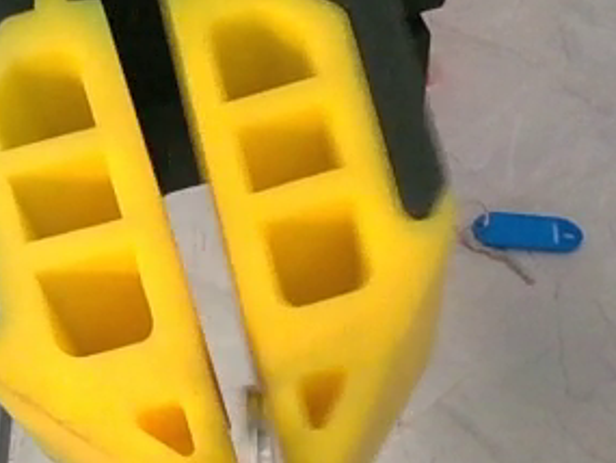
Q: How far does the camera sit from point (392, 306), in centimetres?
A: about 9.1 cm
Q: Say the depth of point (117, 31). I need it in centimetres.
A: about 12.5 cm
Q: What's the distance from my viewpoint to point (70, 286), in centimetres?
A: about 9.1 cm
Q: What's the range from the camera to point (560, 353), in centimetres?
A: about 34.6 cm
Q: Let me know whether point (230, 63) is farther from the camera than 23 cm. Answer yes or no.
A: no
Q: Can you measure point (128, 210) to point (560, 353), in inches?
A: about 11.3 in
